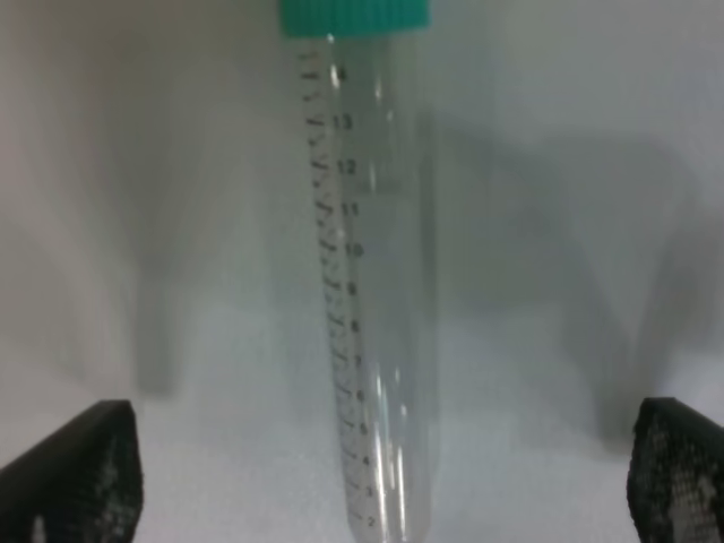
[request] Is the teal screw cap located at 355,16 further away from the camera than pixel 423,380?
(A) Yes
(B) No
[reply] B
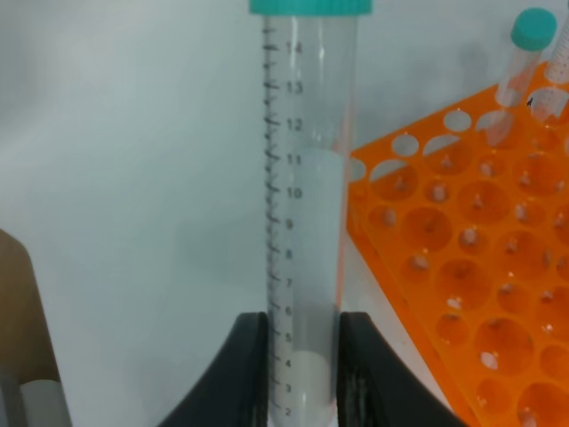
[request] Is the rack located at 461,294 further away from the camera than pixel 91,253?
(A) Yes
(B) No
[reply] B
